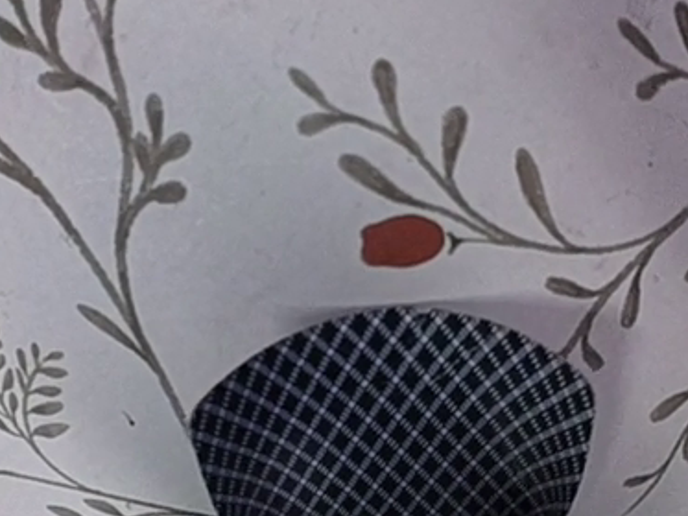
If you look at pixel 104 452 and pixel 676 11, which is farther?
pixel 104 452

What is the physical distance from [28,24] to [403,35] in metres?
0.048

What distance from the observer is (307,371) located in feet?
0.275

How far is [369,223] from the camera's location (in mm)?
79

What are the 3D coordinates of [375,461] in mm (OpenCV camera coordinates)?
(4, 29, 86)

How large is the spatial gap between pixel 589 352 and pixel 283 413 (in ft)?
0.144

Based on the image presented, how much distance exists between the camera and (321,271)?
3.18 inches

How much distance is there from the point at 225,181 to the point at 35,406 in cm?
4.9

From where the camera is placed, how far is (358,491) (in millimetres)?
88

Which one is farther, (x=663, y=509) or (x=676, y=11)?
(x=663, y=509)

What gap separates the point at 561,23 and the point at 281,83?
1.37 inches

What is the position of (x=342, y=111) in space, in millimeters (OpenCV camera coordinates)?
(0, -18, 74)

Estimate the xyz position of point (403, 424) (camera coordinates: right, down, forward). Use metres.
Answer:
(0.008, 0.023, 0.084)

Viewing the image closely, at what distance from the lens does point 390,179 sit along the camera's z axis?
77mm

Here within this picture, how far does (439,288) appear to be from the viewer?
81mm

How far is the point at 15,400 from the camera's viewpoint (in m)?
0.090

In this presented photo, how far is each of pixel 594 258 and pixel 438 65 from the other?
3.3 centimetres

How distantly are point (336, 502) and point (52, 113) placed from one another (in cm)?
6.8

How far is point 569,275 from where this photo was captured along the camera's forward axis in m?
0.080

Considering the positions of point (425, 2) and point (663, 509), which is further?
point (663, 509)

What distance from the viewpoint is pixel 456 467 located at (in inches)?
3.38
